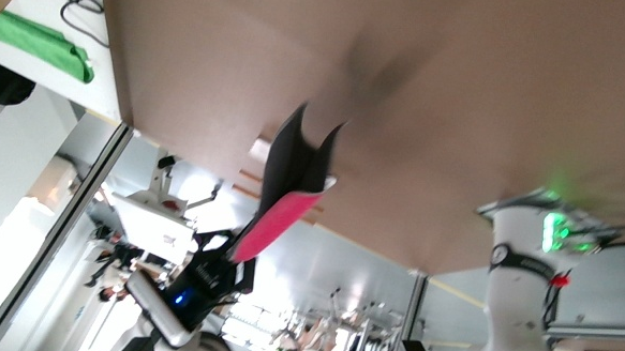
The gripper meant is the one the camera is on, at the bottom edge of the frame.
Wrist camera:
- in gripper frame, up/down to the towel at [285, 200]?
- 0.011 m up
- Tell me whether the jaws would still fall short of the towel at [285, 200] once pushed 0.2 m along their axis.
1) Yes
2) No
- 1
